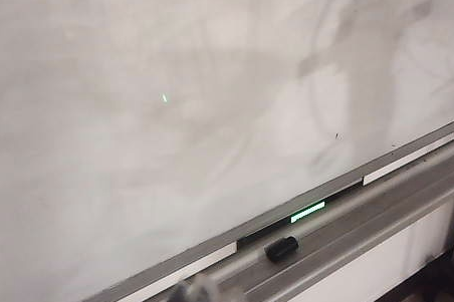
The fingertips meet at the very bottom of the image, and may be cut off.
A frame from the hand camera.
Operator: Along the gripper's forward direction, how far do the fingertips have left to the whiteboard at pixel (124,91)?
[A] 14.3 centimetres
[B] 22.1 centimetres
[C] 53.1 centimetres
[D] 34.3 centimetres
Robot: [B]
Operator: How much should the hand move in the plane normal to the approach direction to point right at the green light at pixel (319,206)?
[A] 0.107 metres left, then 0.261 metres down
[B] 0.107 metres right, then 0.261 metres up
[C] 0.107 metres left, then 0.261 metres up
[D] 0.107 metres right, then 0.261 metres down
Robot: [D]
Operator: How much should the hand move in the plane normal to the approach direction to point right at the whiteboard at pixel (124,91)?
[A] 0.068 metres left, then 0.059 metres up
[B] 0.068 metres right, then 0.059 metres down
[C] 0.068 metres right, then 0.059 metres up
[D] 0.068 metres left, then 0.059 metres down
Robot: [D]
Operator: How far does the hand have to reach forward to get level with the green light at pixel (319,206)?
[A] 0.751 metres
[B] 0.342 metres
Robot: [B]
